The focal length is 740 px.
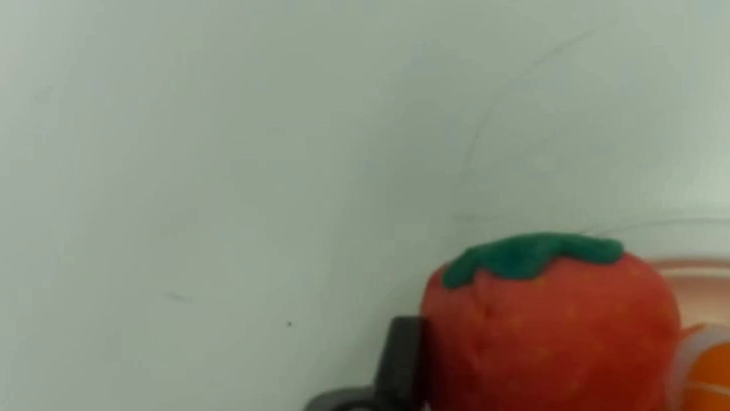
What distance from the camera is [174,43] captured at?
0.756ft

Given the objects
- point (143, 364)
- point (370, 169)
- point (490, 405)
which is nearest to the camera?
point (490, 405)

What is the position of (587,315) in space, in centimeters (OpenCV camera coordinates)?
(4.5, 2.2, 14.2)

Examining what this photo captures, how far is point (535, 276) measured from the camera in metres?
0.149

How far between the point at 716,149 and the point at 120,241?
6.81 inches

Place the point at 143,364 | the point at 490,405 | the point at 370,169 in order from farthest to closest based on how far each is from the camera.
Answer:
1. the point at 143,364
2. the point at 370,169
3. the point at 490,405

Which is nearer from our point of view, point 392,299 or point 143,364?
point 392,299

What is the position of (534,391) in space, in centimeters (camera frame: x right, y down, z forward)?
(3.3, 3.6, 13.9)

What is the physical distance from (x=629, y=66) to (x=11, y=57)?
186 mm

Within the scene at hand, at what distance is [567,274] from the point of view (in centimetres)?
14.9

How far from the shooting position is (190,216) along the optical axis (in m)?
0.227

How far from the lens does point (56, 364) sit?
0.240m

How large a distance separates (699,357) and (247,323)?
0.417ft

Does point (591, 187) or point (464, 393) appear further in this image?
point (591, 187)

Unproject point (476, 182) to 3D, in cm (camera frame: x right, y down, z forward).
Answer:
(3.1, -0.6, 20.0)

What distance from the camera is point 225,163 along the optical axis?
0.224 meters

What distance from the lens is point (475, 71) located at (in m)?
0.201

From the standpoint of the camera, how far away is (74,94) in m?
0.241

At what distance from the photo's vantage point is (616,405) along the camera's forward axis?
14.0cm

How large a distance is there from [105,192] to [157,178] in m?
0.018

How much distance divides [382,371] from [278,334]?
0.090 meters

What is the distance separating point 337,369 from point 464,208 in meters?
0.059

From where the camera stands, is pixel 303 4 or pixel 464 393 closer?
pixel 464 393
